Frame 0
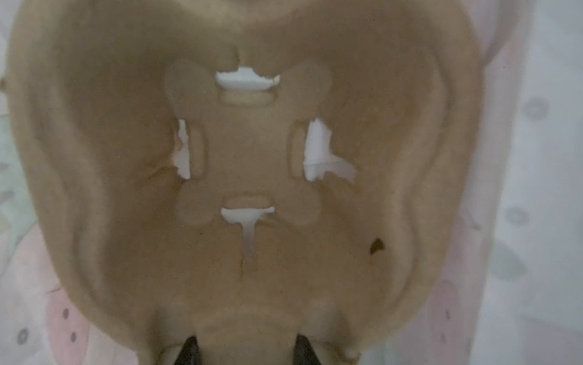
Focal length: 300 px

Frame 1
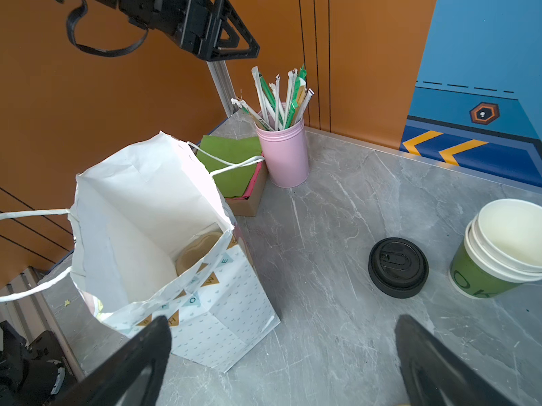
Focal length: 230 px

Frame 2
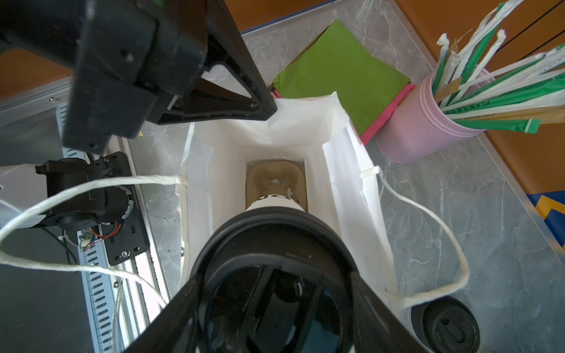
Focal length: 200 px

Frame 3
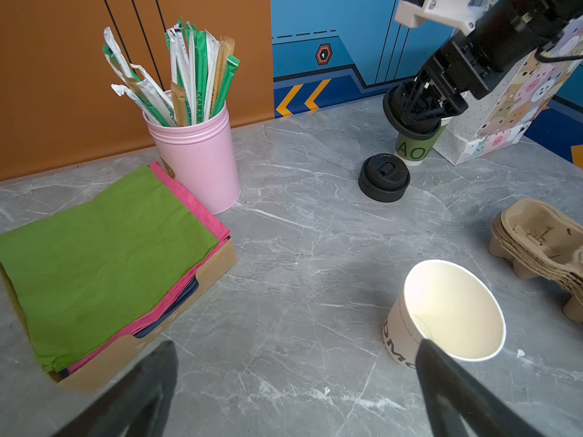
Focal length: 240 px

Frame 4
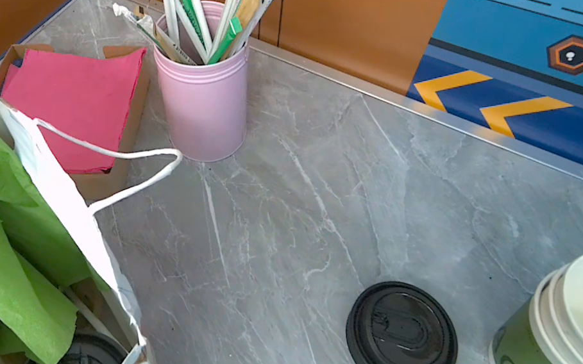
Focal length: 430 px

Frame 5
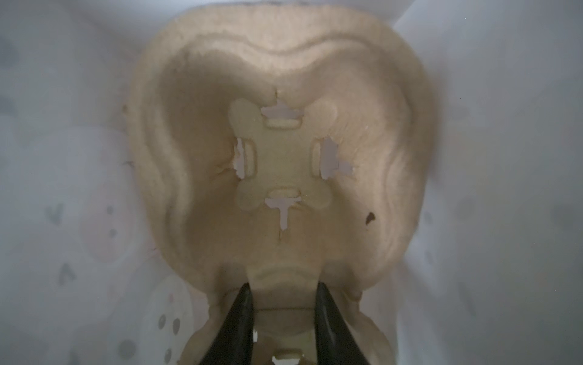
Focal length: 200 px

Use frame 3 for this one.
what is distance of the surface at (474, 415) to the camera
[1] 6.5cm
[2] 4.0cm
1
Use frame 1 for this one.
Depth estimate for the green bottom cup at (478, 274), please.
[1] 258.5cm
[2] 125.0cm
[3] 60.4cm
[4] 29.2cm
4
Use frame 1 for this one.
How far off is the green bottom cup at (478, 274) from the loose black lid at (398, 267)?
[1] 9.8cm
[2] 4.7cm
1
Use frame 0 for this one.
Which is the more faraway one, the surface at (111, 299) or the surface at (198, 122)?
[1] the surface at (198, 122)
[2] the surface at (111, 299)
1
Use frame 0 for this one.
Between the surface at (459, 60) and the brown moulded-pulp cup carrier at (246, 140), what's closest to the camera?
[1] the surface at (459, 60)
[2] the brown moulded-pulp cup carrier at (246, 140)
1
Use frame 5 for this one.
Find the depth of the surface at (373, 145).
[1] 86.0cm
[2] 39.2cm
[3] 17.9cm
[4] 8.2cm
4
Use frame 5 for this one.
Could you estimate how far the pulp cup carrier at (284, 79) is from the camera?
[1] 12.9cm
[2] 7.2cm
2
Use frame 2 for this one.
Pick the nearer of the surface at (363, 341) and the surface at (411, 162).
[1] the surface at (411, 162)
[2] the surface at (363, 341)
2
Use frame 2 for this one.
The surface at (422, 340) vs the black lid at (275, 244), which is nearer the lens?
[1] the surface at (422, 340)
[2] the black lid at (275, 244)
2
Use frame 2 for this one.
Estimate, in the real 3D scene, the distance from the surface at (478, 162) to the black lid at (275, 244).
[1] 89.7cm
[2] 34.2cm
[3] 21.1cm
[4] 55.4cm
4
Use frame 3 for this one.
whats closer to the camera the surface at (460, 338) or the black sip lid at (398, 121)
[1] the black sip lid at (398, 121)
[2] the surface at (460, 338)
2
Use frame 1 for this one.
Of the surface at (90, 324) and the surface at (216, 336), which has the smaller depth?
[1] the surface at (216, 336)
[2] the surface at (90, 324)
1
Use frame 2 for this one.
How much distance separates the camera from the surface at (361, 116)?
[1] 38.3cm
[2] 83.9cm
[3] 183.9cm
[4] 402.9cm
1
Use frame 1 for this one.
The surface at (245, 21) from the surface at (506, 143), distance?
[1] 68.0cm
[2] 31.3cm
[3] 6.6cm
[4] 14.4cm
1
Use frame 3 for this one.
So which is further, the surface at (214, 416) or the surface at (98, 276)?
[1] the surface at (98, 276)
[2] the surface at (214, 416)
1
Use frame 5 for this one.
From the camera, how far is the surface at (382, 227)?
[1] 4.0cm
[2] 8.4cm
2
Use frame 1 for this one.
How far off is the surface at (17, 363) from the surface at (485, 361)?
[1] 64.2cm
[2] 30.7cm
1
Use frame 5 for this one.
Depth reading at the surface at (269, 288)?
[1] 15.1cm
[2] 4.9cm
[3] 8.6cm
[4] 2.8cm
3
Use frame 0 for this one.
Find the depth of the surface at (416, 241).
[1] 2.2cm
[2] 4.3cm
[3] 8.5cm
3
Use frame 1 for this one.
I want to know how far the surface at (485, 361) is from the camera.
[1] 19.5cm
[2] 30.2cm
2
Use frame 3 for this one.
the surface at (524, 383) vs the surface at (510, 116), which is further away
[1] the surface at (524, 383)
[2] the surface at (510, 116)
2
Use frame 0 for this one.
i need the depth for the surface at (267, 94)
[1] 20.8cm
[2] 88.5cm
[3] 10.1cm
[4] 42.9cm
3
